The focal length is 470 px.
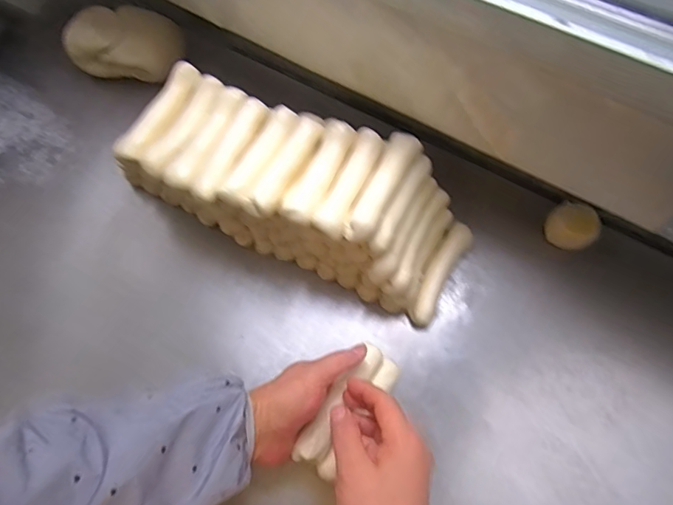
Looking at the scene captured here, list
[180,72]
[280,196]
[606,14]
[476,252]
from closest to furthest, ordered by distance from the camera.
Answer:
[606,14], [280,196], [180,72], [476,252]

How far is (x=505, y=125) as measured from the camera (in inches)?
21.96

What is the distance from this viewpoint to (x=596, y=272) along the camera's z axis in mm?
597

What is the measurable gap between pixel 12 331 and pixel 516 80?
2.265 feet

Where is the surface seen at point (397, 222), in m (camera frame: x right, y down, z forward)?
(0.063, -0.031, 0.488)

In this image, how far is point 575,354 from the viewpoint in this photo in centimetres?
54.4

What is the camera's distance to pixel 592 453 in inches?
19.92

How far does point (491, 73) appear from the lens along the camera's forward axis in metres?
0.553

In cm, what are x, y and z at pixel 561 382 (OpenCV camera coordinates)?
(25.5, 14.7, 52.9)

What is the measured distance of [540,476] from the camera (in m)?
0.507

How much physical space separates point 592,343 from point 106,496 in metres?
0.517

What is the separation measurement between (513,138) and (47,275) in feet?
2.004

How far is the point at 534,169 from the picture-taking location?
55.3 centimetres

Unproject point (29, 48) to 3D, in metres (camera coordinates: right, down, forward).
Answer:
(-0.463, -0.308, 0.706)

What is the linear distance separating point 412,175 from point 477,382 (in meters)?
0.247

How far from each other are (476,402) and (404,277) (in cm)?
16.9

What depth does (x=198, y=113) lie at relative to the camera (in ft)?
1.672

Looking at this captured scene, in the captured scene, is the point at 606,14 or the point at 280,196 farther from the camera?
the point at 280,196

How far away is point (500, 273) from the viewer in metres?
0.588

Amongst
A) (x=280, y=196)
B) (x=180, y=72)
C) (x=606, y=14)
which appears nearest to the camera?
(x=606, y=14)

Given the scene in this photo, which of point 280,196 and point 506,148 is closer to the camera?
point 280,196

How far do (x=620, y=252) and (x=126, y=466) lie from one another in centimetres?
58.4
